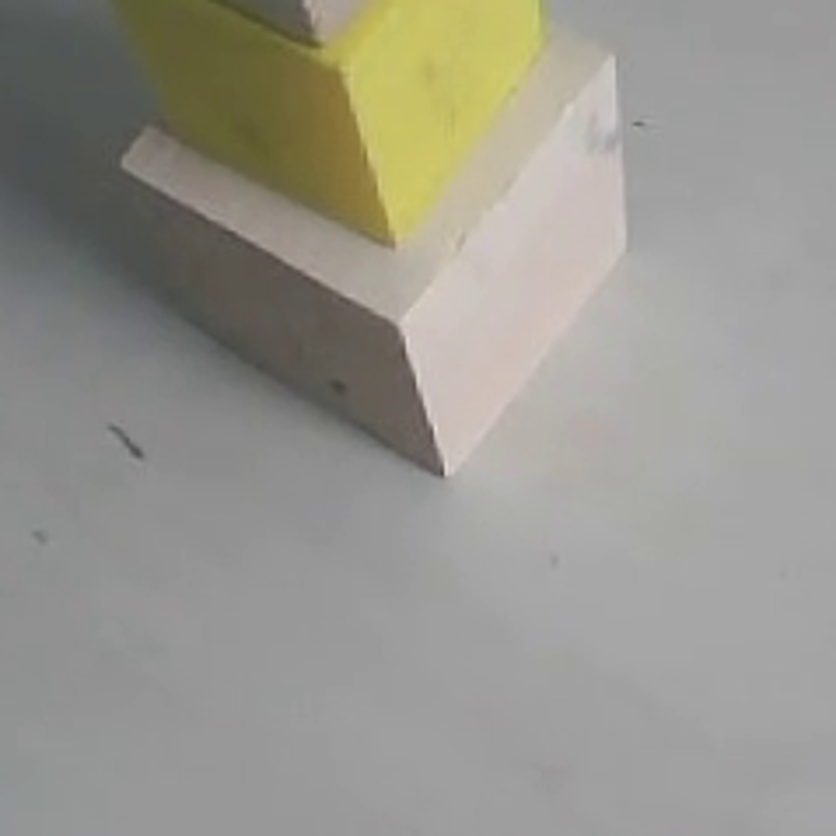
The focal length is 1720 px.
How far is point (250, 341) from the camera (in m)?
0.431
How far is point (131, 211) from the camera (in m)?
0.468
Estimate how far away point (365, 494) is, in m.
0.429
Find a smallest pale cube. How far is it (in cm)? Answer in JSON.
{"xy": [418, 337], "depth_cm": 36.7}
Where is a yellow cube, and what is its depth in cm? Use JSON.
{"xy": [362, 124], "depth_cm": 32.4}
